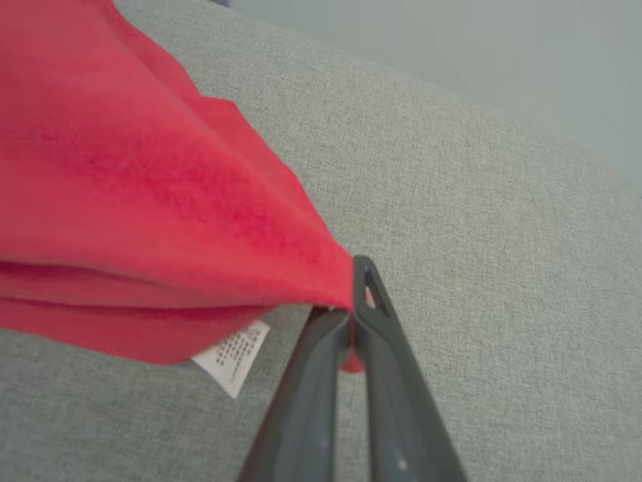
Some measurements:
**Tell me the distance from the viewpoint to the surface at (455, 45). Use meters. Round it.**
It's roughly 0.51 meters from the lens.

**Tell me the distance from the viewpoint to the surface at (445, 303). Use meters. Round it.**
It's roughly 0.19 meters from the lens.

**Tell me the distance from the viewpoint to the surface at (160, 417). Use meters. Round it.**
It's roughly 0.14 meters from the lens.

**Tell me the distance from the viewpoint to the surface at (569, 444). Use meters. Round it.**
It's roughly 0.17 meters from the lens.

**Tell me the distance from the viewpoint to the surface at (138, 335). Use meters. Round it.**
It's roughly 0.15 meters from the lens.

